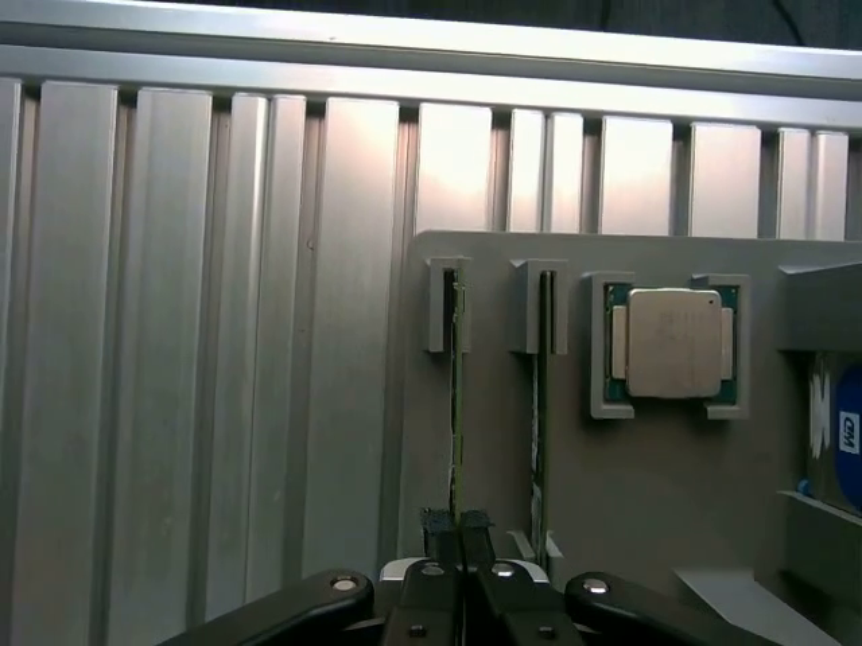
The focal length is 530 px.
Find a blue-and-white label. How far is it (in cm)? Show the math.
Location: (849, 390)
Opposite edges: (847, 372), (847, 498)
Apparent size = 498 − 372 = 126 px
True size ≈ 4.8 cm
Distance from the camera = focal length × true size ÷ apparent size = 530 × 4.8 ÷ 126 = 20.2 cm
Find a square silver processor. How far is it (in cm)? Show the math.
Location: (675, 323)
Opposite edges: (674, 290), (674, 397)
Apparent size = 397 − 290 = 107 px
True size ≈ 4.2 cm
Distance from the camera = focal length × true size ÷ apparent size = 530 × 4.2 ÷ 107 = 20.8 cm
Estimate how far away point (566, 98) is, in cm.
22.9
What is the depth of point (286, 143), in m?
0.225
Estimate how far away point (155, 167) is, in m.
0.222
